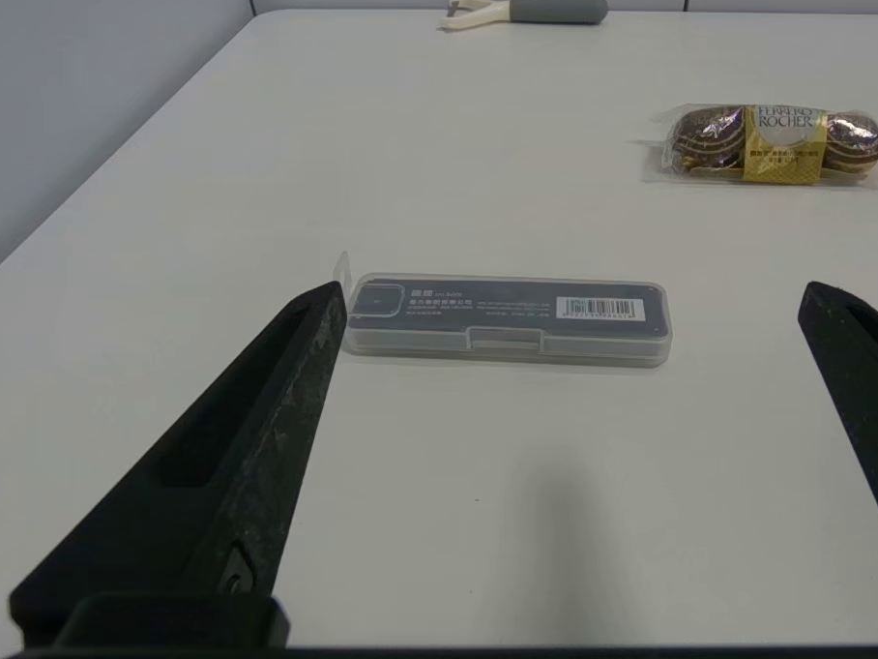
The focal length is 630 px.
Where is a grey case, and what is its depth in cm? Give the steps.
Position in the image: (508, 317)
Edges: (507, 359), (511, 278)
Apparent span = √((511 − 507)² + (359 − 278)²) = 81 px
Actual span ≈ 4.1 cm
Distance from the camera = focal length × actual span ÷ apparent span = 630 × 4.1 ÷ 81 = 31.9 cm
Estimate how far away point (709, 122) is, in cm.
39.1
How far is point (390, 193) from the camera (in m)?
0.394
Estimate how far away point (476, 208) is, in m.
0.380
